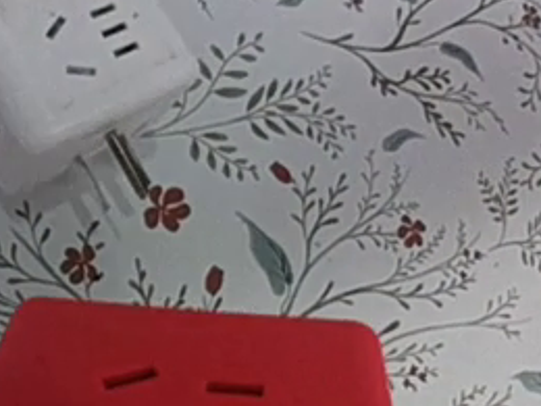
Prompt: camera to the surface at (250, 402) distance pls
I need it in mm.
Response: 90 millimeters

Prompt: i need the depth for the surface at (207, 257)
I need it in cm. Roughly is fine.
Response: 24 centimeters

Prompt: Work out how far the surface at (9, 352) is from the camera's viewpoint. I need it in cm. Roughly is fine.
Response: 9 centimeters

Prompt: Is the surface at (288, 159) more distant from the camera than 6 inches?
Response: yes

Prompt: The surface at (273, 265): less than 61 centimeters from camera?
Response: yes

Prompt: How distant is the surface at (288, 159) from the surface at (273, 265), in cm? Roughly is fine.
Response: 4 centimeters

